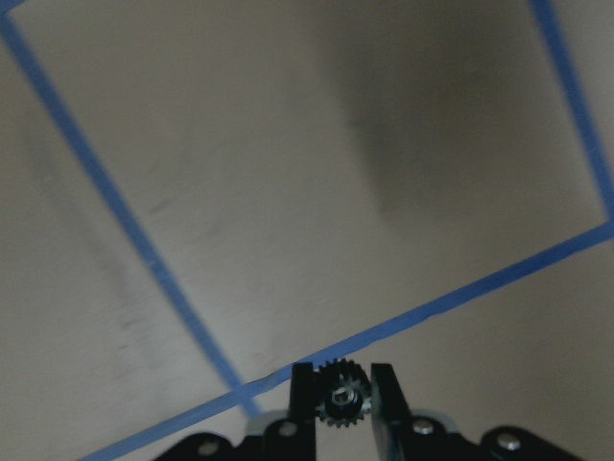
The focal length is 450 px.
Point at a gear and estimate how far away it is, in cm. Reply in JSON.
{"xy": [343, 386], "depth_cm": 15.1}
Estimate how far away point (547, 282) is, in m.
0.254
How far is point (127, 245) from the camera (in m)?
0.242
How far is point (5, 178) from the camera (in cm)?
23.0
